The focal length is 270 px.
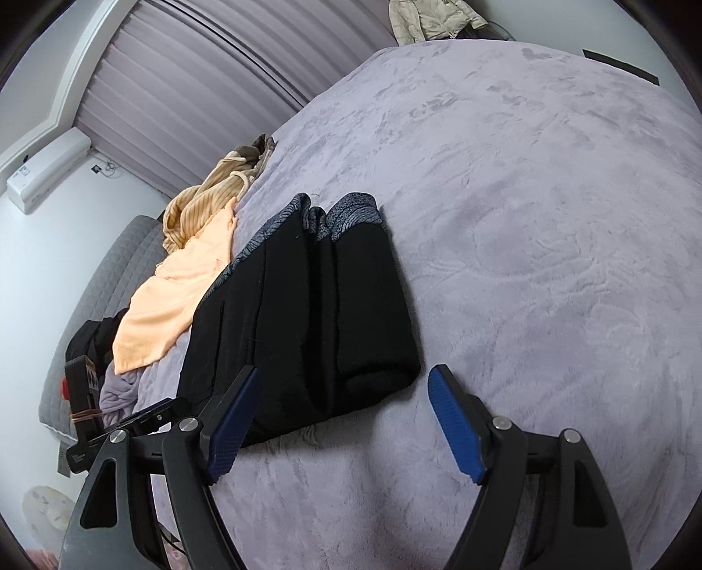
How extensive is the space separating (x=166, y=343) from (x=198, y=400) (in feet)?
1.639

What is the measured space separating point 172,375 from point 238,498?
1.458 ft

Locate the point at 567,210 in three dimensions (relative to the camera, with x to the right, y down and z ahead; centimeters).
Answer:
(13.5, -5.5, 11.6)

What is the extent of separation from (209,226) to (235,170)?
30.5 centimetres

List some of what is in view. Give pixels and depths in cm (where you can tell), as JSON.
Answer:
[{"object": "folded pants", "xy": [316, 325], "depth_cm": 16.6}, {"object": "grey sofa", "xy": [88, 298]}]

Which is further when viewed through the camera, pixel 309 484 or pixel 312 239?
pixel 312 239

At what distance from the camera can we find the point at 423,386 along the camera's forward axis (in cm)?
13.3

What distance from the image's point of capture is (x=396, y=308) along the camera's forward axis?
14.9 cm

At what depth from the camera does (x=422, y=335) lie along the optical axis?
149 mm

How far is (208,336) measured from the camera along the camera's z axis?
262 mm

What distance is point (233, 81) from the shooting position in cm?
126.4

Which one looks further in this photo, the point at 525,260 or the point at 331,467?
the point at 331,467

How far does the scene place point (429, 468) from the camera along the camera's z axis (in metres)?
0.107

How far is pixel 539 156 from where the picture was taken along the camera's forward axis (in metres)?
0.146

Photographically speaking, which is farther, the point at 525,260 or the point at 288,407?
the point at 288,407

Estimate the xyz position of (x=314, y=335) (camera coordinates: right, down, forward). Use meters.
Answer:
(-0.018, 0.021, 0.163)

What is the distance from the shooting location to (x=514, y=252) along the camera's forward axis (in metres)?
0.127

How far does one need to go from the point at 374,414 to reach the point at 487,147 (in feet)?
0.756
